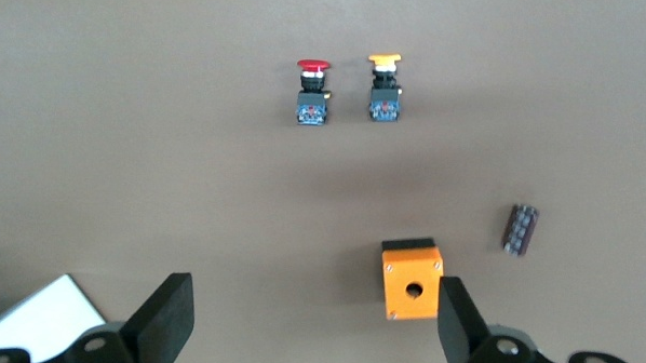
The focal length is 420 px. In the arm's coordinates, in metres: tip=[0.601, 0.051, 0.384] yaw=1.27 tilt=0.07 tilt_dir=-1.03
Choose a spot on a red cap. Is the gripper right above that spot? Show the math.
Red cap: at (309, 65)
Spot straight below the gripper: (349, 130)
Gap right in the image ≈ -0.045 m
Gap up in the image ≈ 0.084 m
Image right, in the arm's axes = (cos(yaw), sin(yaw)) = (cos(1.27), sin(1.27)) = (0.296, 0.955)
Image up, in the arm's axes = (-sin(yaw), cos(yaw)) = (-0.955, 0.296)
Move = gap right * image right + gap up * image up = -0.045 * (0.296, 0.955) + 0.084 * (-0.955, 0.296) = (-0.094, -0.018) m
Target = tip + move = (0.601, 0.051) + (-0.094, -0.018) = (0.507, 0.033) m
Distance to move = sqrt((-0.094)^2 + (-0.018)^2) = 0.096 m
Lined up (within 0.02 m)? 0.096 >= 0.02, so no
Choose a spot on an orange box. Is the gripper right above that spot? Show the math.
Orange box: at (413, 270)
Spot straight below the gripper: (349, 130)
Gap right in the image ≈ 0.077 m
Gap up in the image ≈ -0.167 m
Image right, in the arm's axes = (cos(yaw), sin(yaw)) = (cos(1.27), sin(1.27)) = (0.296, 0.955)
Image up, in the arm's axes = (-sin(yaw), cos(yaw)) = (-0.955, 0.296)
Move = gap right * image right + gap up * image up = 0.077 * (0.296, 0.955) + (-0.167) * (-0.955, 0.296) = (0.182, 0.024) m
Target = tip + move = (0.601, 0.051) + (0.182, 0.024) = (0.783, 0.075) m
Distance to move = sqrt(0.182^2 + 0.024^2) = 0.184 m
Lined up (within 0.02 m)? 0.184 >= 0.02, so no
